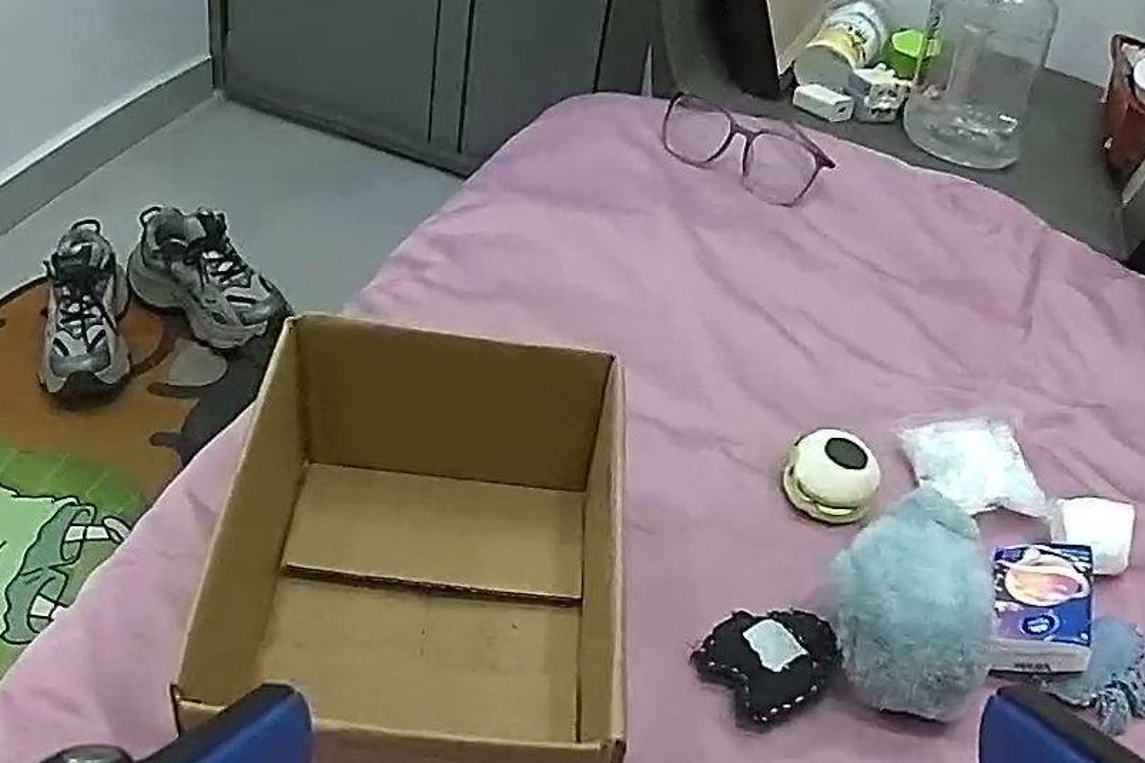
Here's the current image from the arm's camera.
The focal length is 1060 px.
(1) Edge to edge, how wide is the blue-grey plush at (910, 582)? Round it. Tell me briefly.
Solution: It's about 0.07 m across.
(2) How long is the blue-grey plush at (910, 582) at its longest point? Round it. Tell me briefly.
Solution: Roughly 0.10 m.
(3) How far apart, point to point, are the cardboard box at (418, 529) and the blue tissue pack at (1044, 588)? Round it. Tell me briefly.
Solution: Somewhere around 0.31 m.
